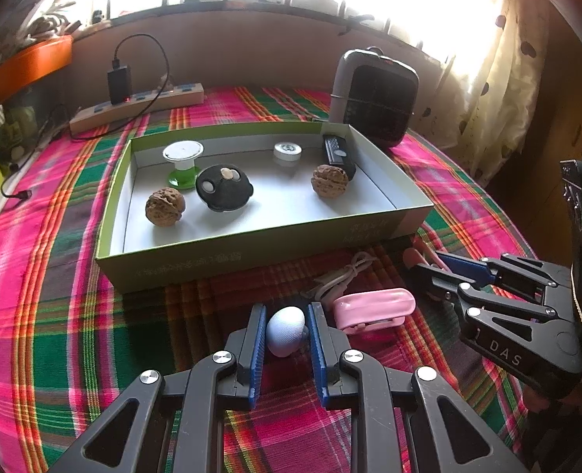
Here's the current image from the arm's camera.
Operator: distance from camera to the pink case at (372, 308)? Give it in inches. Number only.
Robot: 4.7
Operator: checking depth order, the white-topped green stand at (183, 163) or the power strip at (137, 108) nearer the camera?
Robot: white-topped green stand
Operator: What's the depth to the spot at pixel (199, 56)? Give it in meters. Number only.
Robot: 0.394
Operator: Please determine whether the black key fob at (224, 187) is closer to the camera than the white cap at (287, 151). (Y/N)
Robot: Y.
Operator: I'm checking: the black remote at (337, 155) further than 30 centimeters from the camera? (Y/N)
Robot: N.
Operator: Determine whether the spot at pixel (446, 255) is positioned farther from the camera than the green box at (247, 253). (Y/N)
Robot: Y.
